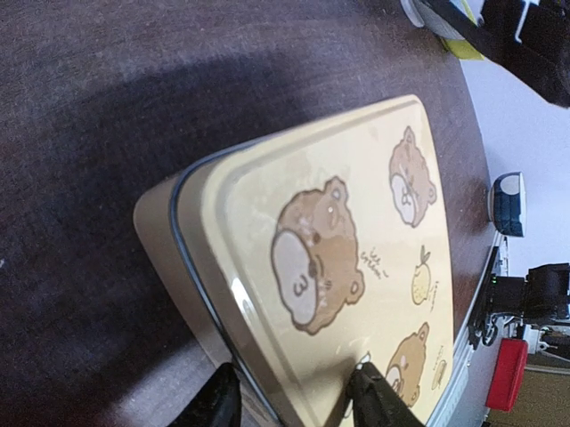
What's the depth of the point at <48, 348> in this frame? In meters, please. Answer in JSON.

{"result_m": 0.074}

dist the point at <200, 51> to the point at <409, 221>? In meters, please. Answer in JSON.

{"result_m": 0.116}

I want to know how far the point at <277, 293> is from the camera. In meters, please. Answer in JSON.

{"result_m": 0.064}

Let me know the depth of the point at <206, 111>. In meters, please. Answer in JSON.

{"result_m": 0.119}

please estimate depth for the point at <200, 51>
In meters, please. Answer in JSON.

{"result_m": 0.116}

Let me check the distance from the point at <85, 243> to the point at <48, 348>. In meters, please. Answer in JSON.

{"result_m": 0.041}

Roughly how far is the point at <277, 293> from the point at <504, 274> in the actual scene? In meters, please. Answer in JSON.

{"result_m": 0.658}

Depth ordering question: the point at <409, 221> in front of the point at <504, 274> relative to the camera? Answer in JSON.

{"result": true}

